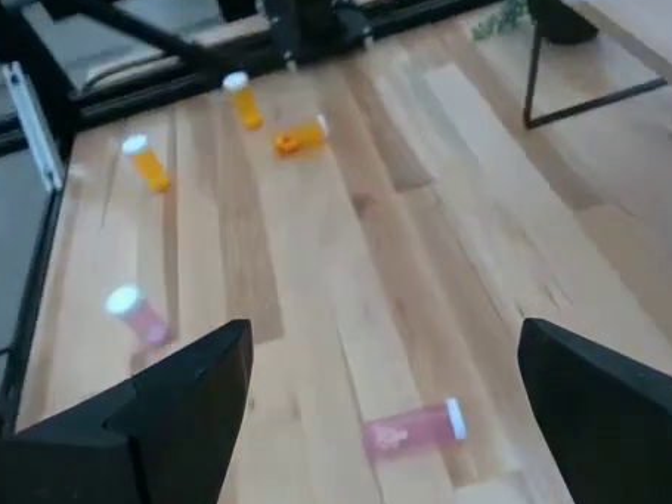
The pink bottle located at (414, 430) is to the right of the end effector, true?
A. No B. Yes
B
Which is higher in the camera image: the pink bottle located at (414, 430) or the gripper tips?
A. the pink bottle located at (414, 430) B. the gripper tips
B
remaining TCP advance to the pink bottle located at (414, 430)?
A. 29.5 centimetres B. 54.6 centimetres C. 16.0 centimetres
C
